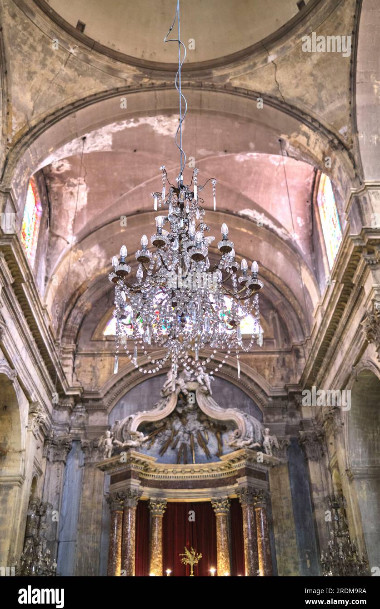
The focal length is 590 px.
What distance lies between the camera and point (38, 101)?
1099 centimetres

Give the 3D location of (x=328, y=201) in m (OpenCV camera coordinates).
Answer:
(3.14, -2.34, 13.32)

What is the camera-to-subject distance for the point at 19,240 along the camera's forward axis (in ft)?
32.3

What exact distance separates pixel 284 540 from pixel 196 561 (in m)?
2.12

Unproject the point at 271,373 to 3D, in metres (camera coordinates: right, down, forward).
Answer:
(2.18, 1.84, 15.69)

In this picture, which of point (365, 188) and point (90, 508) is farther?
point (90, 508)

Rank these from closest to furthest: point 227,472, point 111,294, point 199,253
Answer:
point 199,253 → point 227,472 → point 111,294

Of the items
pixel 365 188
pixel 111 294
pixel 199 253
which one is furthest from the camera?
pixel 111 294

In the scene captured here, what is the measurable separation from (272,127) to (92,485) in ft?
30.0

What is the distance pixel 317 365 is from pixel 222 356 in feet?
10.9

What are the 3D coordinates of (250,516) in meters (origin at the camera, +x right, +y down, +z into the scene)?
(1.28, 4.51, 12.52)

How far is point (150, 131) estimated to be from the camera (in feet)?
41.7

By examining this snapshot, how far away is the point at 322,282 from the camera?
45.6 ft

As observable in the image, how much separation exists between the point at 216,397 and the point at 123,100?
783 centimetres

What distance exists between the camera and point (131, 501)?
12.7 m

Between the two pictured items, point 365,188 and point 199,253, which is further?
point 365,188

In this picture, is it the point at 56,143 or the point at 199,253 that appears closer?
the point at 199,253

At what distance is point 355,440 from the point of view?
1140cm

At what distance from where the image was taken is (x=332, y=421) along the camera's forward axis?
12.6 m

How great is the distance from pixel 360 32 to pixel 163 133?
447cm

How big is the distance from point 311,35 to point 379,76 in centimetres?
145

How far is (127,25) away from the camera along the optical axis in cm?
1102

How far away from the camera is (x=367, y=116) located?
35.1ft
